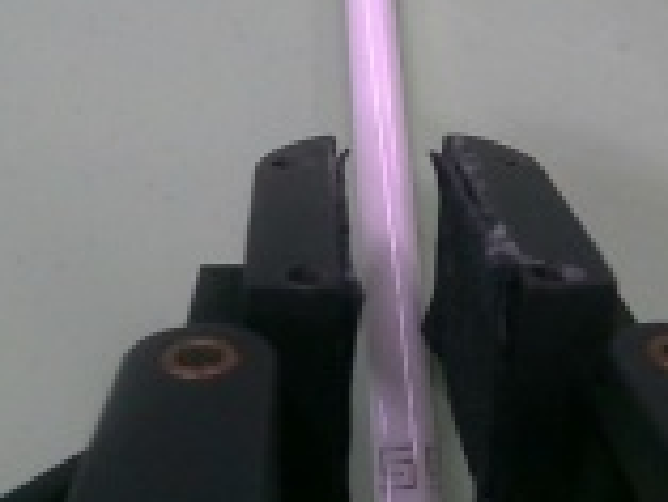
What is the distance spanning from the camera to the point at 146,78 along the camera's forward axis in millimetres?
134

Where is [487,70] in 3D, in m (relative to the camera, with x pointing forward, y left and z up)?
(0.117, -0.019, 0.023)

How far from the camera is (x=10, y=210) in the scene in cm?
13.5

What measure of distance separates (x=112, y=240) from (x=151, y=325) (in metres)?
0.01

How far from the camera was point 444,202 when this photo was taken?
95mm

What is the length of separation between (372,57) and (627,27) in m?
0.03

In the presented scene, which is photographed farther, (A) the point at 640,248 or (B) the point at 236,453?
(A) the point at 640,248

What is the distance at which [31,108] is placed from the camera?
139 millimetres

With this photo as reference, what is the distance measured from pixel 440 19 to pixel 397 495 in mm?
61

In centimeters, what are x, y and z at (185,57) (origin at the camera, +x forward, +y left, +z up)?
(13.3, 2.1, 2.8)

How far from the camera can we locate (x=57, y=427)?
12.2 centimetres

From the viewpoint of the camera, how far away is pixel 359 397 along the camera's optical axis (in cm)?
9.9

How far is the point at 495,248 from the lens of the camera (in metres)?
0.08

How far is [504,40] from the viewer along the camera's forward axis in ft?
0.38

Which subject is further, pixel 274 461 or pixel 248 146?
pixel 248 146

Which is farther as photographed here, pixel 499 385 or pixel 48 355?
pixel 48 355

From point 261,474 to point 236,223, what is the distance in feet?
0.21
